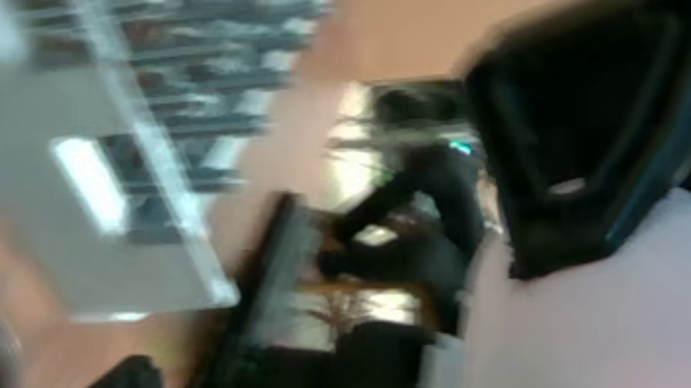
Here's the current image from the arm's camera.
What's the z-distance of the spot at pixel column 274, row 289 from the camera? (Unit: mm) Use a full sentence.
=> The spot at pixel column 274, row 289 lies at roughly 557 mm from the camera.
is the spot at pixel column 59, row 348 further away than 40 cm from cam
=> nope
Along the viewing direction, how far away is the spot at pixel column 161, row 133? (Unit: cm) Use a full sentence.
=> From the lens, the spot at pixel column 161, row 133 is about 39.2 cm away.
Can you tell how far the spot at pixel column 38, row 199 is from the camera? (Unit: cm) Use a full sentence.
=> The spot at pixel column 38, row 199 is at a depth of 28.8 cm.
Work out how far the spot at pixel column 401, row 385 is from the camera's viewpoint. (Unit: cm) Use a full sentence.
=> From where the picture was taken, the spot at pixel column 401, row 385 is about 41.9 cm away.
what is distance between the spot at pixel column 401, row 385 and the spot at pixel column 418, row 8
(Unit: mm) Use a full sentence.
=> The distance separating the spot at pixel column 401, row 385 and the spot at pixel column 418, row 8 is roughly 560 mm.
